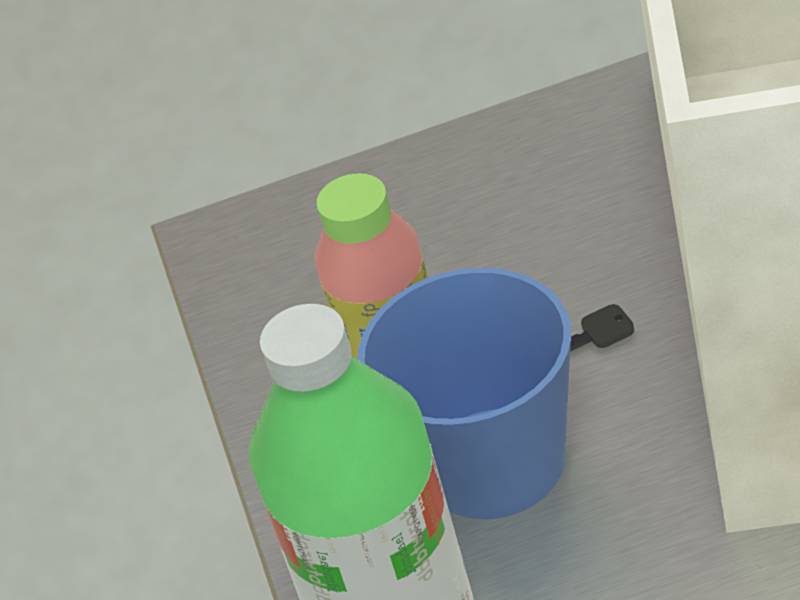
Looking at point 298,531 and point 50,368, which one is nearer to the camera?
point 298,531

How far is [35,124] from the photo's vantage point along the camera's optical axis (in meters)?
2.573

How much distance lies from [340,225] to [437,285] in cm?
4.8

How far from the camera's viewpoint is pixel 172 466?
2130 mm

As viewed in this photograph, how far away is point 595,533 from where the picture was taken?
89.9cm

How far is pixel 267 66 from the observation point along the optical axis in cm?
256.4

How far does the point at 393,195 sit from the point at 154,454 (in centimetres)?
111.5

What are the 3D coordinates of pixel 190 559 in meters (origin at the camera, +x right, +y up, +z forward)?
(-0.197, -0.244, 2.039)

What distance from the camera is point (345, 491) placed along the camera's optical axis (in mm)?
769

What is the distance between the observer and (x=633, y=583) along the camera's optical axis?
0.877m

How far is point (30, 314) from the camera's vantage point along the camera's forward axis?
7.650ft

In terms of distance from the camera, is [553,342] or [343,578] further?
[553,342]

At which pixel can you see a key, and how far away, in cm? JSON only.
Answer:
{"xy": [603, 328], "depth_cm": 97.7}

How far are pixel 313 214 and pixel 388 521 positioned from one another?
0.321m

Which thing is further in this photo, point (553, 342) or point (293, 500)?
point (553, 342)

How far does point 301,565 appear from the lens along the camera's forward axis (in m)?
0.806

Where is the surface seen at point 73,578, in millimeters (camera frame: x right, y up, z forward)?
(-309, -263, 2051)

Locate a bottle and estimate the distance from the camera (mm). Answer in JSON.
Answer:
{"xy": [349, 472], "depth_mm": 768}

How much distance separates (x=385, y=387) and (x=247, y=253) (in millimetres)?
298
